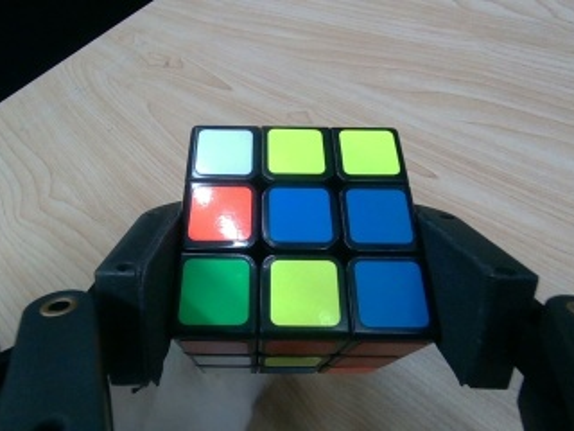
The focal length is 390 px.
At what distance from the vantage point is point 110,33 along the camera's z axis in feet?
1.419

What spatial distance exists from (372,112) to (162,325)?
22.8cm

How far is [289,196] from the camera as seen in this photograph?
0.274 ft

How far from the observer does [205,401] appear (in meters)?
0.175

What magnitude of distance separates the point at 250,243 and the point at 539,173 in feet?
0.637

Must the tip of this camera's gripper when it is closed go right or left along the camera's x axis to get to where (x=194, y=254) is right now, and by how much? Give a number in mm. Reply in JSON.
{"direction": "left", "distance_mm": 18}

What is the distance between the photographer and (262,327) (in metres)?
0.072

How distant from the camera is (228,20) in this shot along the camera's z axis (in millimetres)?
386

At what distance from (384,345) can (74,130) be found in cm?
34.2

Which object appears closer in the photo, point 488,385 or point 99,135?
point 488,385

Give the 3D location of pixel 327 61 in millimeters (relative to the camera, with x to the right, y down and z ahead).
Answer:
(31, -121, 310)

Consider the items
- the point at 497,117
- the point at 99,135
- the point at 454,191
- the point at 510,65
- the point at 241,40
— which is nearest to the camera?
the point at 454,191

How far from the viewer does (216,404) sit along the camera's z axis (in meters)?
0.174

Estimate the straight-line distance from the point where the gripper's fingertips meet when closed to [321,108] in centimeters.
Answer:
18.6

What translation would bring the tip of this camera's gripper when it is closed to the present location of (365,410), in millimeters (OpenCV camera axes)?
(32, 73, 49)

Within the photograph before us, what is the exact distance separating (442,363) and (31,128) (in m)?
0.382

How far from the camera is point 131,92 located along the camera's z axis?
34.6 centimetres

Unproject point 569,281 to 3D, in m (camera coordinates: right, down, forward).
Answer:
(0.122, 0.028, 0.178)

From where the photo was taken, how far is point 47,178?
297 mm

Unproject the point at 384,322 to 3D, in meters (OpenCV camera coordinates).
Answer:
(0.018, 0.020, 0.074)

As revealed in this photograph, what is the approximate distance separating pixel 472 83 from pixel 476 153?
0.062 m

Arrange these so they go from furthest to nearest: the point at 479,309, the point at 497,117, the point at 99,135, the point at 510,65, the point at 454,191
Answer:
1. the point at 99,135
2. the point at 510,65
3. the point at 497,117
4. the point at 454,191
5. the point at 479,309

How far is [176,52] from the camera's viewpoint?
0.370m

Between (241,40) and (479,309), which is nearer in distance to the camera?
(479,309)

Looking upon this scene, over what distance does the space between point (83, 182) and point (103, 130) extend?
6.0 cm

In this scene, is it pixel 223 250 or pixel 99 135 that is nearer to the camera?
pixel 223 250

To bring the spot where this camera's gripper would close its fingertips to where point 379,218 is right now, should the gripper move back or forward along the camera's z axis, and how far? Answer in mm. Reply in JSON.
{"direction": "back", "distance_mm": 30}
